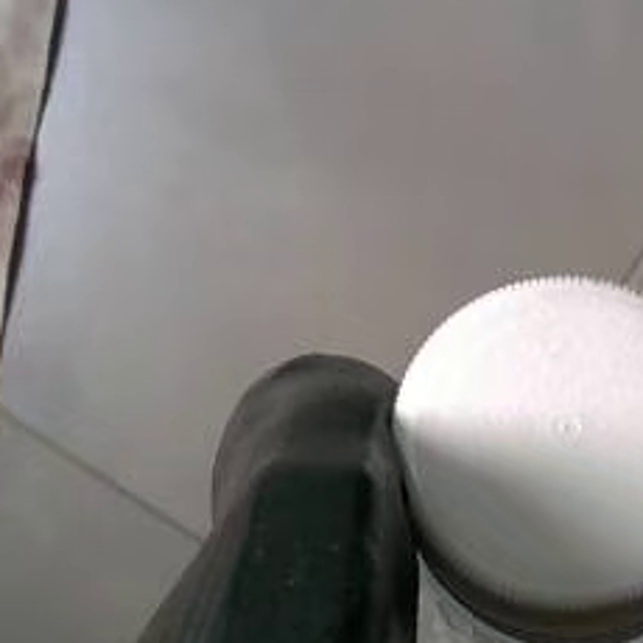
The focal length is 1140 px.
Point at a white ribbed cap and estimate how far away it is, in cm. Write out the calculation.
Pixel: (568, 415)
Edge pixels: (539, 281), (611, 641)
Size in pixels = sqrt((611 - 539)^2 + (641 - 281)^2) = 367 px
True size: about 2.8 cm
Depth = focal length * true size / size in pixels = 1140 * 2.8 / 367 = 8.7 cm
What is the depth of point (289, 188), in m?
0.660
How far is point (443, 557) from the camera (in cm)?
8.2
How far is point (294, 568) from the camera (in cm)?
6.5
